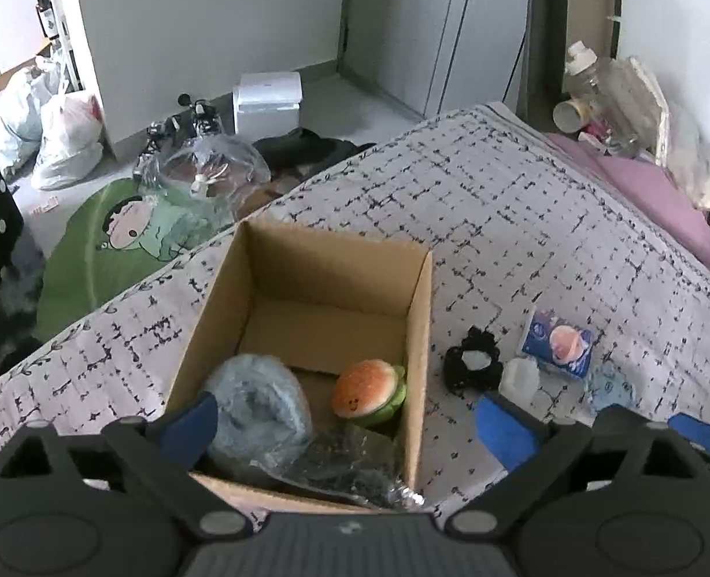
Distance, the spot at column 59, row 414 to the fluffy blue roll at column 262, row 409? 0.203 m
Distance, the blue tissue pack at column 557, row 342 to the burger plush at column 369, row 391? 0.193 m
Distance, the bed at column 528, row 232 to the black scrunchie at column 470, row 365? 0.207 m
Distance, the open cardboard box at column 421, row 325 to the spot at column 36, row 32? 2.375 m
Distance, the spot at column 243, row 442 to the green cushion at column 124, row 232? 0.947 m
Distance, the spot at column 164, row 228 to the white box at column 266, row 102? 0.484 m
